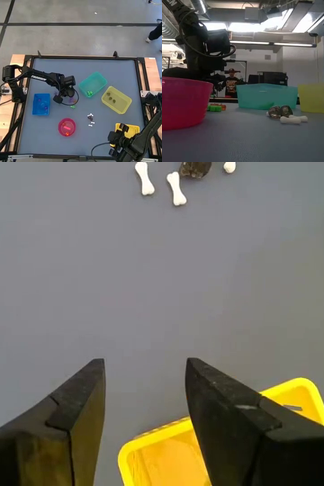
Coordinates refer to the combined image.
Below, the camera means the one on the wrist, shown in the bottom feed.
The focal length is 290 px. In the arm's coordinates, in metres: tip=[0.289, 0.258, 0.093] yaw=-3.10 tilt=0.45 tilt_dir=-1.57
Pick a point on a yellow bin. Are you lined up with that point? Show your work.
Yellow bin: pixel (171, 461)
Going straight down, the gripper lands at: (132, 363)
Gap right in the image ≈ 0.027 m
Gap up in the image ≈ -0.065 m
Image right, in the arm's axes = (cos(yaw), sin(yaw)) = (cos(-3.10), sin(-3.10)) = (-0.999, -0.042)
Image up, in the arm's axes = (-sin(yaw), cos(yaw)) = (0.042, -0.999)
Move = gap right · image right + gap up · image up = 0.027 · (-0.999, -0.042) + (-0.065) · (0.042, -0.999) = (-0.030, 0.064) m
Goal = tip + move = (0.289, 0.258) + (-0.030, 0.064) = (0.259, 0.322) m
Length of the move = √((-0.030)² + 0.064²) = 0.071 m
Lined up (within 0.02 m)? 0.071 ≥ 0.02, so no
